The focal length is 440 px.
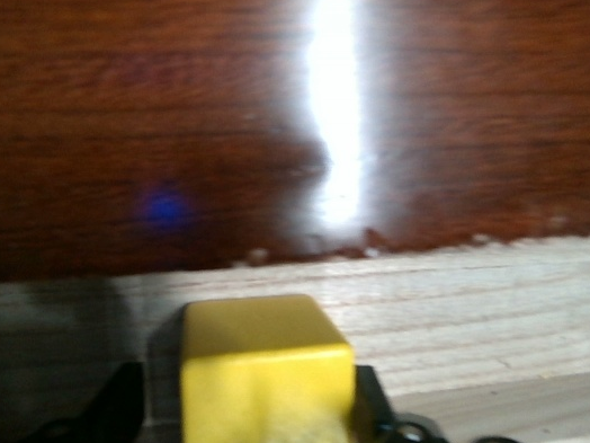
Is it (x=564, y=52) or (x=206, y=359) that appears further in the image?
(x=206, y=359)

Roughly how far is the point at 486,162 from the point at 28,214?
3.20 inches

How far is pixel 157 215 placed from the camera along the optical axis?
0.072m

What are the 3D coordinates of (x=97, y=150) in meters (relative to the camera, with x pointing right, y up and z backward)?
(-0.032, 0.011, -0.069)

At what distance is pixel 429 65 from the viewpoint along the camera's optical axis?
79mm

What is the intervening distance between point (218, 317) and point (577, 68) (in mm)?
119

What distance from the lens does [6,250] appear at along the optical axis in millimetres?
68

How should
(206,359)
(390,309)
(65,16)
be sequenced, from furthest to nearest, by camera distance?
(390,309)
(206,359)
(65,16)

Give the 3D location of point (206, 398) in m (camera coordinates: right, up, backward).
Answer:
(-0.025, -0.049, -0.119)

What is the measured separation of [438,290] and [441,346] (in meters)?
0.025

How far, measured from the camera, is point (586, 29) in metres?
0.085

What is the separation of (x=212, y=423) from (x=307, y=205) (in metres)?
0.078

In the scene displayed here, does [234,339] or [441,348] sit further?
[441,348]

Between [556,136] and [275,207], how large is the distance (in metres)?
0.057

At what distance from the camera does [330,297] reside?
176 millimetres

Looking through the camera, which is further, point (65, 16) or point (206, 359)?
point (206, 359)

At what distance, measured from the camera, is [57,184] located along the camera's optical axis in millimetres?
68

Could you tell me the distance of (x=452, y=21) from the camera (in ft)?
0.259

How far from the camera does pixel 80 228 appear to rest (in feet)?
0.229

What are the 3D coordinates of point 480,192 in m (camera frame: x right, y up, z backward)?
(0.035, 0.006, -0.084)

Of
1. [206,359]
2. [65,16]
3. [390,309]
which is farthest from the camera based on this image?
[390,309]

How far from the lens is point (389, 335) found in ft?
0.603
